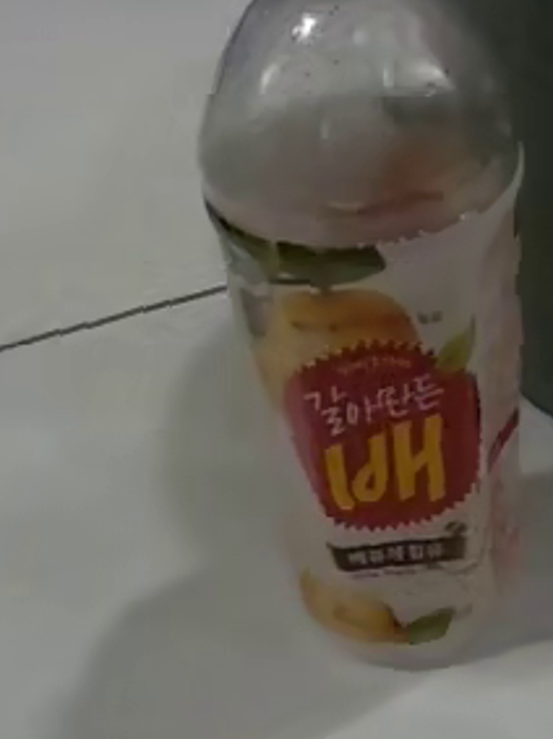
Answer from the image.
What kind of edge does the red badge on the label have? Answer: A zigzag, jagged edge
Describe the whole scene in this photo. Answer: A clear plastic drink bottle with a Korean label showing yellowish fruit and green leaves stands on a pale surface. A thin dark line crosses the surface to its left, and something dark fills part of the right edge. The lighting is dim, with soft shadows beside the bottle.
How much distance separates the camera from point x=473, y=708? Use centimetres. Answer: 27.3
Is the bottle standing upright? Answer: Yes, it is upright.
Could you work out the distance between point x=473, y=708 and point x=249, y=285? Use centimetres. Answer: 13.6
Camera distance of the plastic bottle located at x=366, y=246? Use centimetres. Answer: 20.1
